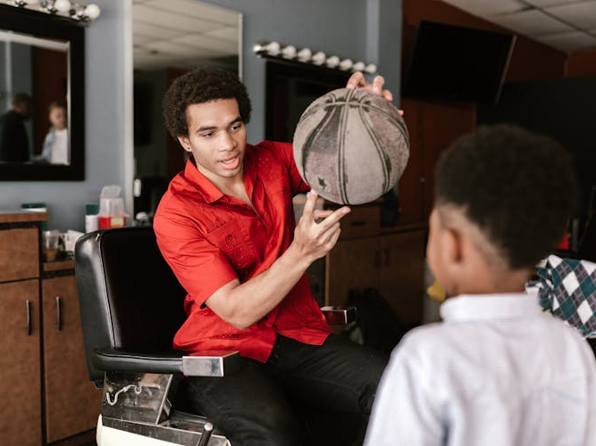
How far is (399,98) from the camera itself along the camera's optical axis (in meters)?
4.91

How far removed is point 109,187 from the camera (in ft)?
9.62

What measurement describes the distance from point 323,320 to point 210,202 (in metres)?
0.49

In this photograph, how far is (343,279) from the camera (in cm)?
370

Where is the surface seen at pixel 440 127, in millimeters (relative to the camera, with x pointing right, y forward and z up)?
(1405, 5769, 944)

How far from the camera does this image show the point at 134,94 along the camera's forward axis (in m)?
3.04

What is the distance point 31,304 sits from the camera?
2302 mm

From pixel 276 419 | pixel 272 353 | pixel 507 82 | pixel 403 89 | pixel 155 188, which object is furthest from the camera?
pixel 507 82

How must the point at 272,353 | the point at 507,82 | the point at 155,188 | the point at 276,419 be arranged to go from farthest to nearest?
the point at 507,82 > the point at 155,188 > the point at 272,353 > the point at 276,419

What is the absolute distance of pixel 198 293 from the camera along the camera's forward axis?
1466 millimetres

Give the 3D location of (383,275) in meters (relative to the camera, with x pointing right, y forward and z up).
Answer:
(0.59, 4.04, -0.36)

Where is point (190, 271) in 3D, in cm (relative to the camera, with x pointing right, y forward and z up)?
(-27, 148, -12)

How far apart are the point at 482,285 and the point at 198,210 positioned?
87 cm

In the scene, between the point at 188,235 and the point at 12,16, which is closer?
the point at 188,235

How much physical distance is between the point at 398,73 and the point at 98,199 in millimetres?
2795

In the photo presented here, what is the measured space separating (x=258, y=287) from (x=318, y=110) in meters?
0.45

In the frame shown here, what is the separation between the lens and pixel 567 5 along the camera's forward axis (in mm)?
5396

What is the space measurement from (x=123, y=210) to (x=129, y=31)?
916mm

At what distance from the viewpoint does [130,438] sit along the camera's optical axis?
1.47 meters

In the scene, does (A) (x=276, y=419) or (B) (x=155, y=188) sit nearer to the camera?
(A) (x=276, y=419)

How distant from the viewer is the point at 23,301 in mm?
2281

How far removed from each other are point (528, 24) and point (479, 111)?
3.27ft

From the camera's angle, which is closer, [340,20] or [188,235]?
[188,235]
